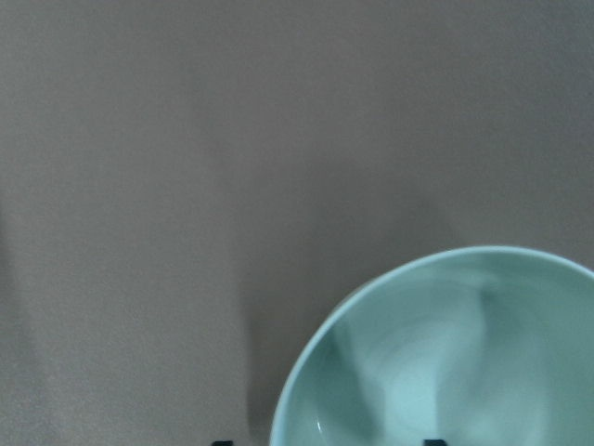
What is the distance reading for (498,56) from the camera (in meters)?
0.174

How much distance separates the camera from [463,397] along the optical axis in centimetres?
17.3

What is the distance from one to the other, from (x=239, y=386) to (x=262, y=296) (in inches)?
1.47

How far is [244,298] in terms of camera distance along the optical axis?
17.2 cm

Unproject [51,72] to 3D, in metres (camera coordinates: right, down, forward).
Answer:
(-0.094, -0.059, 0.165)

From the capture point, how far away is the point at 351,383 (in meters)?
0.171

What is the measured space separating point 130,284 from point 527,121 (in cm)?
17.3

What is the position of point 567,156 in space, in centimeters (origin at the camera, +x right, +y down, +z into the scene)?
(11.1, -2.8, 17.7)

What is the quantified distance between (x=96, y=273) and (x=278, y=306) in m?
0.073

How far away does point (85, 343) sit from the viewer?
0.171 meters

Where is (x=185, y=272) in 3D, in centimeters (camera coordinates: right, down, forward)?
(-4.4, 1.9, 17.1)

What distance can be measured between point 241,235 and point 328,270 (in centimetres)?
3.7

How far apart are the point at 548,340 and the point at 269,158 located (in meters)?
0.130

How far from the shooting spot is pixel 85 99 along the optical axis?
0.166 meters

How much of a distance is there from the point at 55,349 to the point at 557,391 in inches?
7.80

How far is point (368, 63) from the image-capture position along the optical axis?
0.171m

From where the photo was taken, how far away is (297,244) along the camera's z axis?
172mm

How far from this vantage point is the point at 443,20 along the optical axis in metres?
0.172
